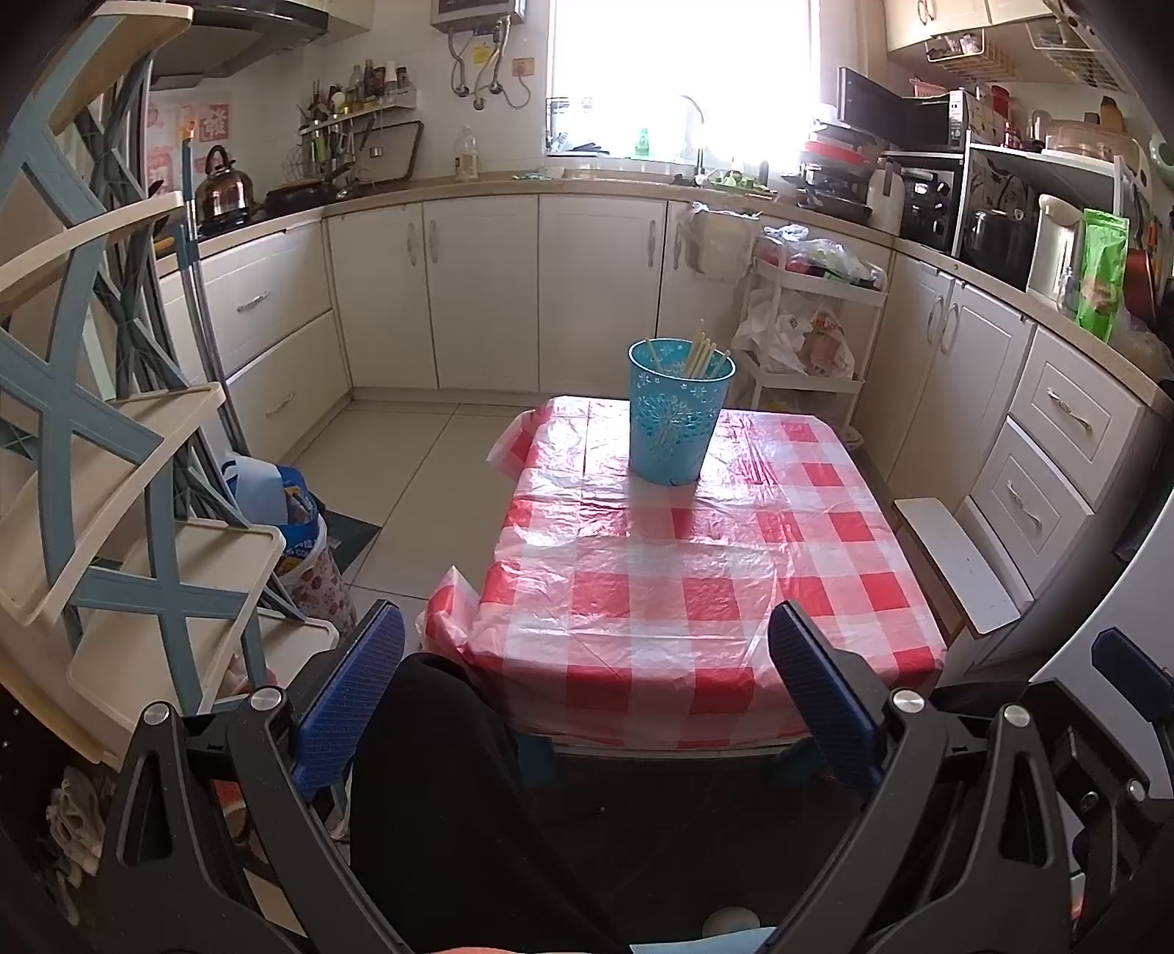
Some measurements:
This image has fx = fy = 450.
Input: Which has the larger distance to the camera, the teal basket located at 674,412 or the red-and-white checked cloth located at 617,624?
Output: That would be the teal basket.
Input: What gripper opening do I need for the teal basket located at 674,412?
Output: Roughly 10.9 cm.
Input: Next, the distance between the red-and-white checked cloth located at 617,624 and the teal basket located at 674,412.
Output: Best guess: 24.8 cm.
